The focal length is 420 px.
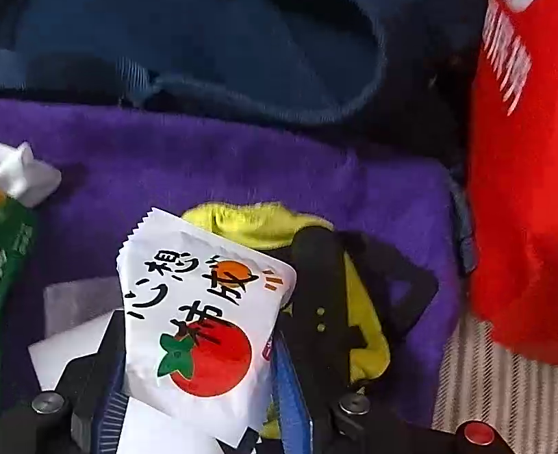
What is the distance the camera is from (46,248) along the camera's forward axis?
0.210 m

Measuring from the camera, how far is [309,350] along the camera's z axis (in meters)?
0.104

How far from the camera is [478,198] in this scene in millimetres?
192

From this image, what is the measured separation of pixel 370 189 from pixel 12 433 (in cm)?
18.1

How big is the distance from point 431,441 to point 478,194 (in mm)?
146

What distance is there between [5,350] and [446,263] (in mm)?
212

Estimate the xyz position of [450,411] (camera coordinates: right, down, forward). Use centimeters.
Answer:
(8.0, 8.2, 16.7)

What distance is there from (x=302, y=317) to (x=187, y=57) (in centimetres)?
17.8

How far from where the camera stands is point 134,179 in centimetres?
23.6

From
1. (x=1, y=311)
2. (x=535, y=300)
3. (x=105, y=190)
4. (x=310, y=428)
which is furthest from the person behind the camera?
(x=105, y=190)

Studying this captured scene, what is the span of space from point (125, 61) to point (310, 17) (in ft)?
0.388

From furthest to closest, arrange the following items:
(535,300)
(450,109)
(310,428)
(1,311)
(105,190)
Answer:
(105,190) → (450,109) → (1,311) → (535,300) → (310,428)

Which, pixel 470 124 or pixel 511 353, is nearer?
pixel 511 353

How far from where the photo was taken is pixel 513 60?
0.159 metres

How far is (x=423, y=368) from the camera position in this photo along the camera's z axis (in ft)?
0.482

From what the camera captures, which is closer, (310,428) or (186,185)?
(310,428)

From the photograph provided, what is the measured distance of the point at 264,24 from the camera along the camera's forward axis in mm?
230

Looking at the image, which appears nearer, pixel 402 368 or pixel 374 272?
pixel 402 368

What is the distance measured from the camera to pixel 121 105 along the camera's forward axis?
23.7 cm

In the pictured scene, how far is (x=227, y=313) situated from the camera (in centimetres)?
11.4

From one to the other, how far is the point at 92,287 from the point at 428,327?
0.150 m

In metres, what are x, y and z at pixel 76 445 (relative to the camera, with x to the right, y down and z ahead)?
(-0.036, 0.042, 0.065)

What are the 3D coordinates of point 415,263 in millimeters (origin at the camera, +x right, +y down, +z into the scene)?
(60, 16, 177)
